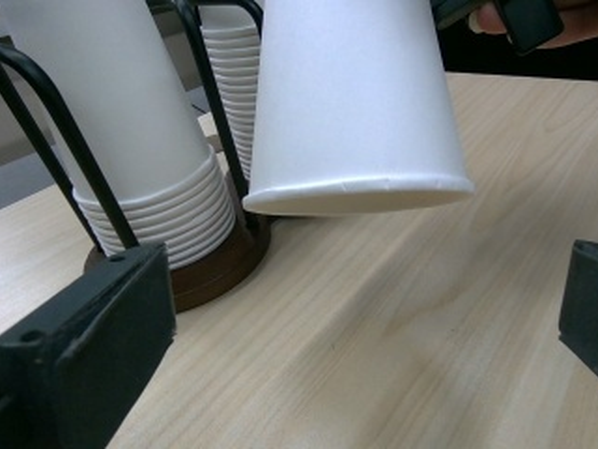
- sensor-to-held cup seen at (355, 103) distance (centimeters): 11.2
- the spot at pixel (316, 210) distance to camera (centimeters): 13.6
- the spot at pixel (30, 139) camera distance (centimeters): 20.8
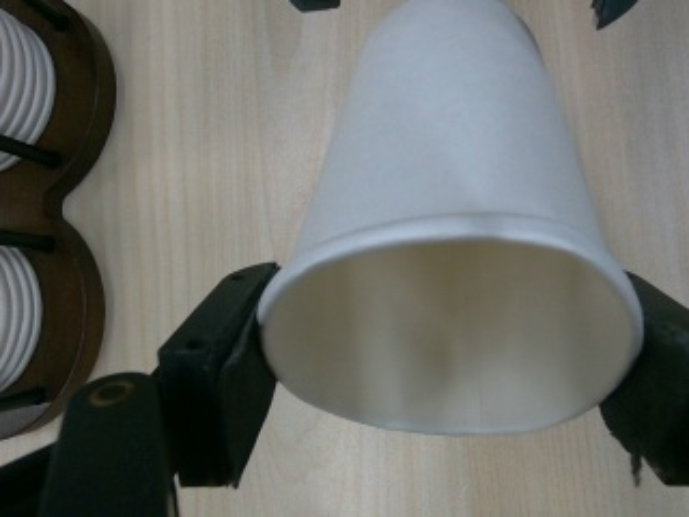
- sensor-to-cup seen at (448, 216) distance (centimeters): 5.3
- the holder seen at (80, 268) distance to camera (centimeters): 21.2
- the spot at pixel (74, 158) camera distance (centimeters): 21.7
